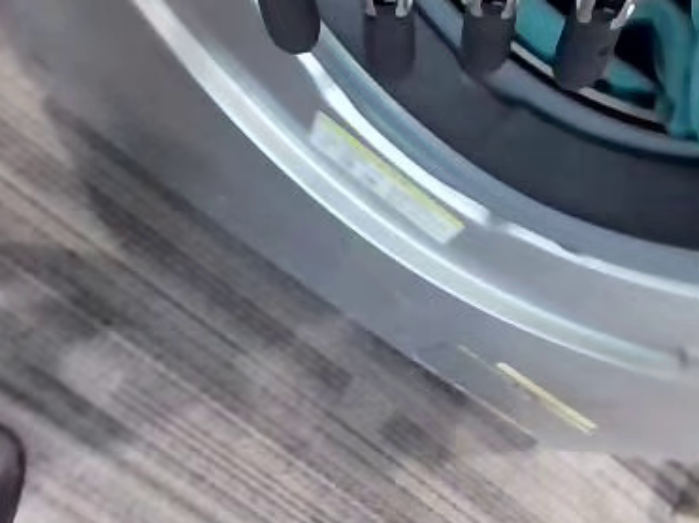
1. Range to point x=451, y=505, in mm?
approximately 562 millimeters
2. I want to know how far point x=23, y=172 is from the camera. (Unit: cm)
approximately 54.7 centimeters
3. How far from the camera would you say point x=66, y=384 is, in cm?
approximately 52.6 centimeters
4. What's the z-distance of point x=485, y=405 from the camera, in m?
approximately 0.570 meters
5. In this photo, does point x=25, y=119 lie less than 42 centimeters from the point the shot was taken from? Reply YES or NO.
NO
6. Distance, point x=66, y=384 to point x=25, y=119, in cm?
approximately 23.8 centimeters
